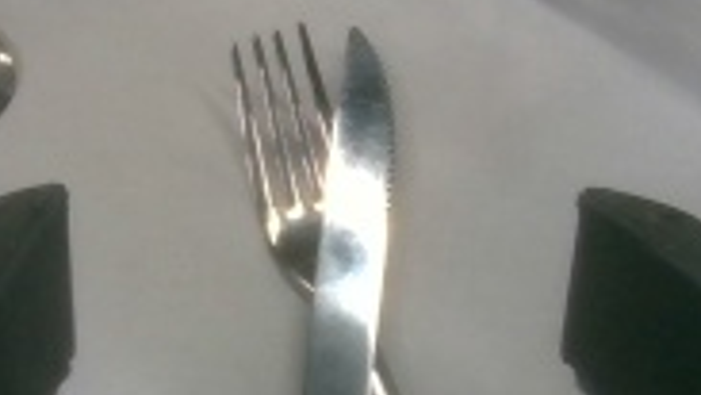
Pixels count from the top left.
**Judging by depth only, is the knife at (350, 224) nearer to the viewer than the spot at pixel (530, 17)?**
yes

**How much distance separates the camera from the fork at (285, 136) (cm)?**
The depth is 20.5 cm.

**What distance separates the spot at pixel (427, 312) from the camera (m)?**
Close to 0.184 m.

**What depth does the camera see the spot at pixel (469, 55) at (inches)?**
The depth is 8.7 in.

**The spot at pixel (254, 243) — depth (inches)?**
Approximately 7.5 in.

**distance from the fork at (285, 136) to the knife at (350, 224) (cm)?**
About 3.3 cm apart.

